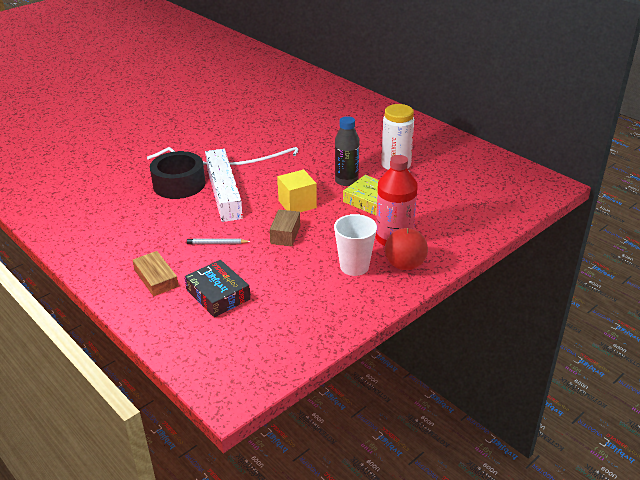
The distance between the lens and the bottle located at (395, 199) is 1.27 meters.
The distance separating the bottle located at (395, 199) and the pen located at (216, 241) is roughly 0.33 meters.
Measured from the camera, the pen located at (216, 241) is 1.34 meters away.
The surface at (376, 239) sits 1.36 meters from the camera.
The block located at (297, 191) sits 1.40 meters from the camera.
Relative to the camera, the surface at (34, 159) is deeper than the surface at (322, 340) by 0.45 meters.
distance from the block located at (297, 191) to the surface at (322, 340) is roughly 0.35 meters
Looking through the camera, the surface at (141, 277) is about 1.26 meters away.
